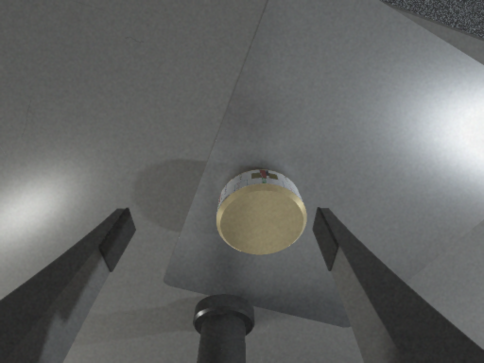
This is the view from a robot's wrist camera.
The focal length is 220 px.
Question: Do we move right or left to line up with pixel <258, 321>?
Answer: Right.

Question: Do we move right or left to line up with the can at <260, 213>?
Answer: Right.

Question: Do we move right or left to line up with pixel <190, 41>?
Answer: Left.

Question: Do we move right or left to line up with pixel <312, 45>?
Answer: Right.

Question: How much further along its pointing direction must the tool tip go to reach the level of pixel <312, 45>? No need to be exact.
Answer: 0.09m.

